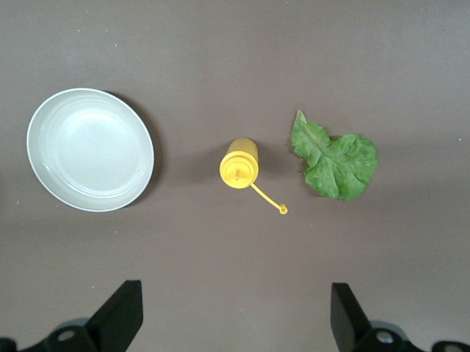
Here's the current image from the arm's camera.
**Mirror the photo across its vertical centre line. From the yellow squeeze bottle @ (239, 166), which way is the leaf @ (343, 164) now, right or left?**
left

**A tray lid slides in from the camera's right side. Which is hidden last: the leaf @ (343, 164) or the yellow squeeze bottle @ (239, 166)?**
the yellow squeeze bottle

